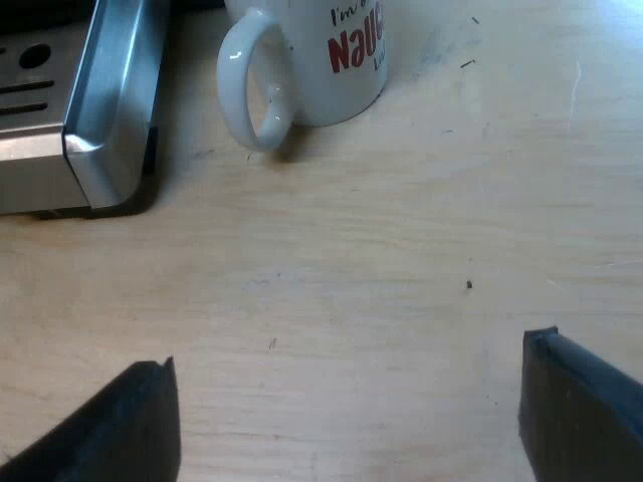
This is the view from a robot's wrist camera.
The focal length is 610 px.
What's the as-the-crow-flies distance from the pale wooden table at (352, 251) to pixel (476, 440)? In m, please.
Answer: 0.11 m
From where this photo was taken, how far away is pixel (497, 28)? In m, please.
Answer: 0.38 m
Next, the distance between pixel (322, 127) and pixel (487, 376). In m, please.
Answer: 0.17 m
